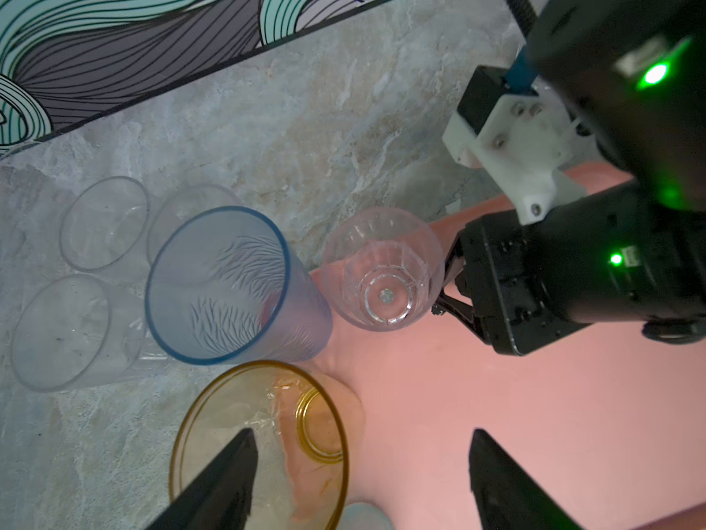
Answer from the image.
* **how much farther pixel (315, 177) is than the blue tumbler at (219, 284):** 13.2 cm
* **pixel (143, 425) ↔ the table at (312, 114) distance:** 36.2 cm
* **pixel (542, 513) vs the table at (312, 114) nearer:** pixel (542, 513)
* **distance the blue tumbler at (219, 284) to pixel (685, 269):** 23.6 cm
* **which nearer pixel (228, 171) vs pixel (685, 269):** pixel (685, 269)
* **far object pixel (649, 490) vs pixel (143, 425):** pixel (143, 425)
* **depth to pixel (83, 480):** 28.3 cm
* **3D dist pixel (83, 480) to pixel (649, 490):** 47.8 cm
